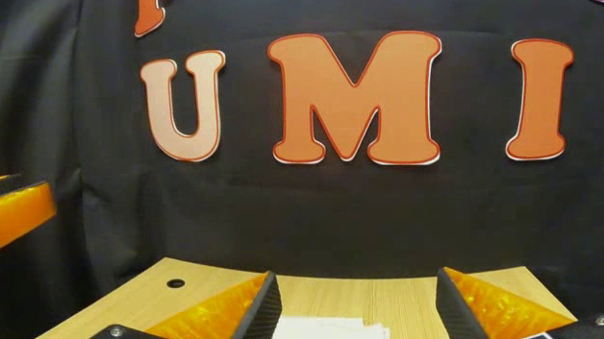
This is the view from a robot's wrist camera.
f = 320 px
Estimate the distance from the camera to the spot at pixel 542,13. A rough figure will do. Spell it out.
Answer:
forty-three centimetres
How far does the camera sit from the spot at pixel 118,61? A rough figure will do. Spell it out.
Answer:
seventy-seven centimetres
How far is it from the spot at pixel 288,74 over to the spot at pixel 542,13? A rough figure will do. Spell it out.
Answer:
sixty-one centimetres
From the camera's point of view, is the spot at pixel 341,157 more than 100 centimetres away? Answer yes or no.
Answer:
no
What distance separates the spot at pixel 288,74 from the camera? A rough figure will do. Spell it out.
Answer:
sixty-three centimetres
